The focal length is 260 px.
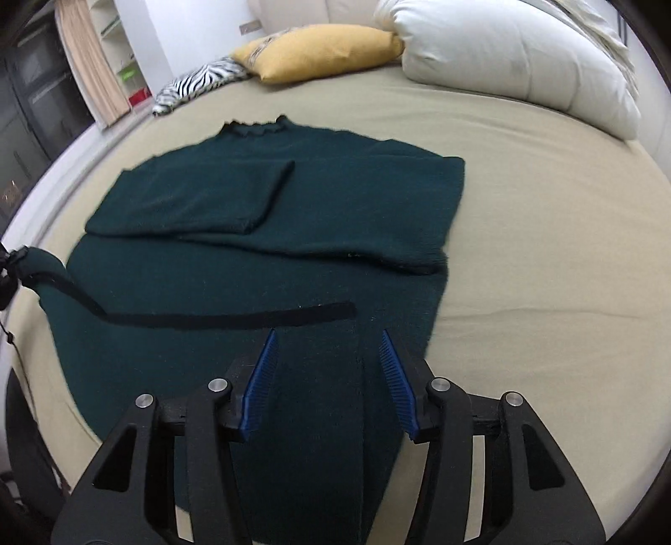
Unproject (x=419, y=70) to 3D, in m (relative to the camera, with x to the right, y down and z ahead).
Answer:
(0.148, -0.315, 0.298)

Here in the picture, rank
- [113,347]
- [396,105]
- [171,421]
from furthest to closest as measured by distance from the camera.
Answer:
1. [396,105]
2. [113,347]
3. [171,421]

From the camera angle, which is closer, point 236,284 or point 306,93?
point 236,284

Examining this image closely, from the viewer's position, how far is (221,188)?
221mm

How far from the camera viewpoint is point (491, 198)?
177 mm

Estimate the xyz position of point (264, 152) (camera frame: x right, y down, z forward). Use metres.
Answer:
(-0.065, -0.127, 0.255)

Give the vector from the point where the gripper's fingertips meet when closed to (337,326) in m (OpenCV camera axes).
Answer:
(0.006, -0.005, 0.013)

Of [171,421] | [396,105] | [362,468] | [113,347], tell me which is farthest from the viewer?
[396,105]

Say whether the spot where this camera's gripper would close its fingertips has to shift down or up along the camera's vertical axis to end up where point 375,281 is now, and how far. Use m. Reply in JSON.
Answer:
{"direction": "up", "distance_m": 0.030}

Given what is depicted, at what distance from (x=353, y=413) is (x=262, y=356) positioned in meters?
0.056

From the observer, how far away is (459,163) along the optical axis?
20.3 centimetres

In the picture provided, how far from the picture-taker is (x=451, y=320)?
0.134m

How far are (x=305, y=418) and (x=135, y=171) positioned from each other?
1.347 feet

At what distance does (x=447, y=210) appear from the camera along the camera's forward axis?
6.76 inches

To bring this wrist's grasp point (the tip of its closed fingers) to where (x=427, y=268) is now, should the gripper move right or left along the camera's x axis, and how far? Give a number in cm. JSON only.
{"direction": "right", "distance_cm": 6.1}

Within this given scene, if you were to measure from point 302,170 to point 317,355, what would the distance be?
6.46 inches

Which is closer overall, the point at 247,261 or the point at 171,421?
the point at 171,421

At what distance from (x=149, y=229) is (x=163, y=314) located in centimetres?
10.1

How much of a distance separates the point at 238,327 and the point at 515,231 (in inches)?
8.17

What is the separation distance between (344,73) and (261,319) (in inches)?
20.99

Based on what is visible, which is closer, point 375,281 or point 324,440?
point 324,440

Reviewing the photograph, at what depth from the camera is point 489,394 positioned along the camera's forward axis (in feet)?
0.350

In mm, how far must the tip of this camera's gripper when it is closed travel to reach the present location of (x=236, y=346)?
56

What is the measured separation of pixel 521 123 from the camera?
244 mm

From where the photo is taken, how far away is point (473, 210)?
0.571ft

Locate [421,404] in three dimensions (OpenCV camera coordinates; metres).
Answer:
(0.029, 0.041, 0.068)

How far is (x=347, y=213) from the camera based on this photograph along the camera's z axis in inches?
7.29
